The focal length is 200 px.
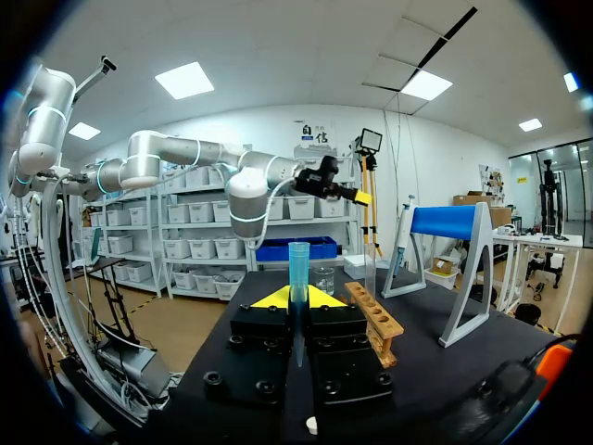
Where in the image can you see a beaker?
(322, 278)

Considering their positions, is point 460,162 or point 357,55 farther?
point 460,162

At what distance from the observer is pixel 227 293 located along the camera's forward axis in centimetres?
187.0

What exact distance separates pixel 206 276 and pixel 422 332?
215.9cm

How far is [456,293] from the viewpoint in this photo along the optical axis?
42.1cm

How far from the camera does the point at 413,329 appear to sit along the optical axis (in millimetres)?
326

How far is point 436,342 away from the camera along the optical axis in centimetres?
25.5

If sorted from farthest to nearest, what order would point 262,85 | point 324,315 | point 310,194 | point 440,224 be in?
point 262,85, point 310,194, point 440,224, point 324,315

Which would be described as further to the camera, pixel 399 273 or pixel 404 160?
pixel 404 160

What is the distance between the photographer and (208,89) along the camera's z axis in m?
1.863

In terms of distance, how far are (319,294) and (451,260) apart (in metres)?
2.760

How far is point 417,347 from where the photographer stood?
10.40 inches

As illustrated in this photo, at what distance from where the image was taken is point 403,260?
2637mm

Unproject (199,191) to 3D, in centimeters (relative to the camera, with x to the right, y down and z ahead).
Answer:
(-123.8, -31.2, 216.5)

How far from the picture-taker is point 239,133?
252.4cm

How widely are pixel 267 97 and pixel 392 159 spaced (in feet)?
6.688

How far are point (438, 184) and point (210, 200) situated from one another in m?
3.584

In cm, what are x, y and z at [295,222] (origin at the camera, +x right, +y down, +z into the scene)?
(-5.4, 6.2, 198.9)
